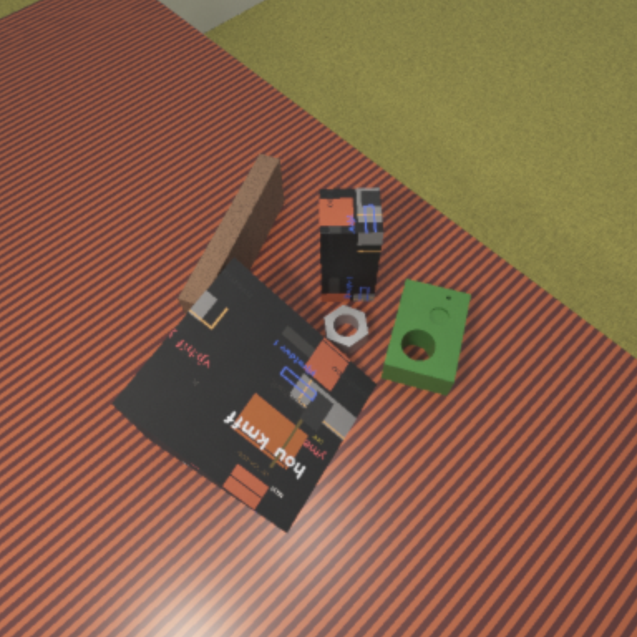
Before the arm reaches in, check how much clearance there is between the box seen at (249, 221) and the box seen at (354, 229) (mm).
66
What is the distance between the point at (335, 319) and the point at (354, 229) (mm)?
104
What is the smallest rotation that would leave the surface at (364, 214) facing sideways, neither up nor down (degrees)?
90
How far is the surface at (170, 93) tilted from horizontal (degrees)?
0
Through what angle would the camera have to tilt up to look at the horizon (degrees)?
62
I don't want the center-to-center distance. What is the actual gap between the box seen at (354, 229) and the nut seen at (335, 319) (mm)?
15
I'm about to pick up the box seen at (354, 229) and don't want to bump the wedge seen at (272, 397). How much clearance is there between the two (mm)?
47
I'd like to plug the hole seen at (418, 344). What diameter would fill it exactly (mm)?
31
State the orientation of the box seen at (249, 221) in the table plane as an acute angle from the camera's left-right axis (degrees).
70
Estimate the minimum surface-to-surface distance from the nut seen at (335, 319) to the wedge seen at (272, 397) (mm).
8
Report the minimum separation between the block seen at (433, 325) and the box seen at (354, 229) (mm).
26
